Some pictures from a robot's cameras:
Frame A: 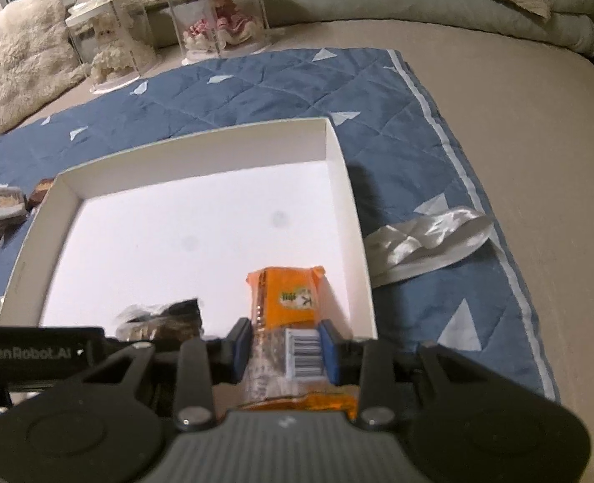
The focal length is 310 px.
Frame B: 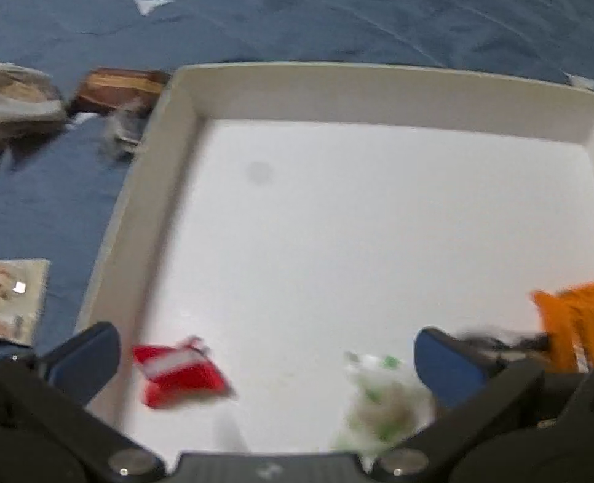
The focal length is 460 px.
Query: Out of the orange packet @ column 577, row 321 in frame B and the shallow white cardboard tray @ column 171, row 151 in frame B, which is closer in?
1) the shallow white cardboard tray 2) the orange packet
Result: 2) the orange packet
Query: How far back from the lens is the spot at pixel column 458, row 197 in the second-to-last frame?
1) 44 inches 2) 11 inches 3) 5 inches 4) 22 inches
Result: 2) 11 inches
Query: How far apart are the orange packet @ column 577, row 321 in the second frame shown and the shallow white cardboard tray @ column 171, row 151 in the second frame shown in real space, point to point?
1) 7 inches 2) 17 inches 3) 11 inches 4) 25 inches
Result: 3) 11 inches
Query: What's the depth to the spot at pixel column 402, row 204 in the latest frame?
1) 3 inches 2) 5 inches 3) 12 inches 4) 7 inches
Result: 3) 12 inches
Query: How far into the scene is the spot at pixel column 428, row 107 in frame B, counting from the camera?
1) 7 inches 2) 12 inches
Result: 2) 12 inches
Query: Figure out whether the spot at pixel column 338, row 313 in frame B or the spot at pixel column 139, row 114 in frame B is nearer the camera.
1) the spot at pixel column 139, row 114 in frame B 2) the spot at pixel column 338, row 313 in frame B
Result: 2) the spot at pixel column 338, row 313 in frame B
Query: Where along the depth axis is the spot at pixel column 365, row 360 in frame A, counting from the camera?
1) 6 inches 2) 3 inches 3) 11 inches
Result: 2) 3 inches
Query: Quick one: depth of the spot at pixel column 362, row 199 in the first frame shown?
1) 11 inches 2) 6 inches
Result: 1) 11 inches
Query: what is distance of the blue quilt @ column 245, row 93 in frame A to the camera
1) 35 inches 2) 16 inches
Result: 2) 16 inches
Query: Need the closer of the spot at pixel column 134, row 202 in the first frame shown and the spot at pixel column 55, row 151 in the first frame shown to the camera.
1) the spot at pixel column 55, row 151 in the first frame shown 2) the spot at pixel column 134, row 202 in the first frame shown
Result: 2) the spot at pixel column 134, row 202 in the first frame shown
